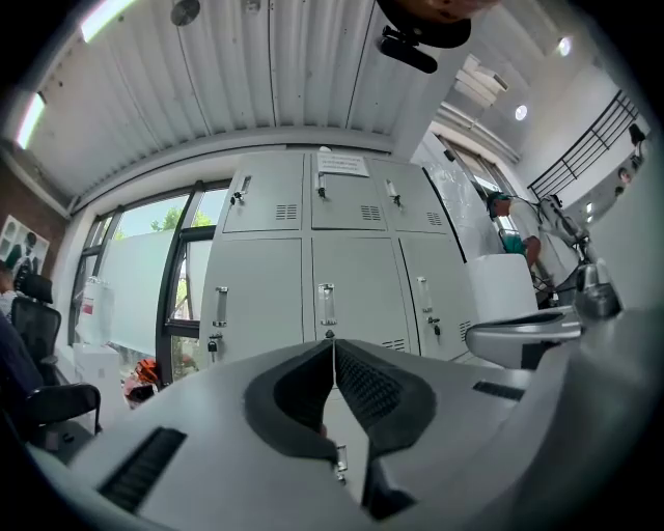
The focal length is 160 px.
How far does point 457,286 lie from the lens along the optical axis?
461mm

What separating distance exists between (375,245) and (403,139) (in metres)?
1.445

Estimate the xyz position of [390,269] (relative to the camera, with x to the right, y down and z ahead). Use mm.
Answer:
(172, 11, 451)

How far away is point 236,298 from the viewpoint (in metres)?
0.368

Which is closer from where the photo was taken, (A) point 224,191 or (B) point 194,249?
(B) point 194,249

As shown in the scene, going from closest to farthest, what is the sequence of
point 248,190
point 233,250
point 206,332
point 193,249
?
1. point 206,332
2. point 233,250
3. point 248,190
4. point 193,249

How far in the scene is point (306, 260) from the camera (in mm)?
428

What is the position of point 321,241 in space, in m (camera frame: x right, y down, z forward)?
(-0.035, -0.071, 0.454)

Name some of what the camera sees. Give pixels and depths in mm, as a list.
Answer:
- slim upright handle (326, 305): 393 mm
- small lock (328, 334): 366 mm
- locker door (357, 285): 421 mm

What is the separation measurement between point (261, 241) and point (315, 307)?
9.71 inches

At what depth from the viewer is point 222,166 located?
1220mm

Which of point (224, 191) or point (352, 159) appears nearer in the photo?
point (352, 159)

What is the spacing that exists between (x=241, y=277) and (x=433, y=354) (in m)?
0.585

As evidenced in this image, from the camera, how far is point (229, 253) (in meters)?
0.406

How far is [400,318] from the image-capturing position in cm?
40.3

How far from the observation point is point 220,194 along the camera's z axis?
135.5cm

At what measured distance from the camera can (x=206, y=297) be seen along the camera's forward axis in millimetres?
355

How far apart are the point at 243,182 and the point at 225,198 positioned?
0.095 meters
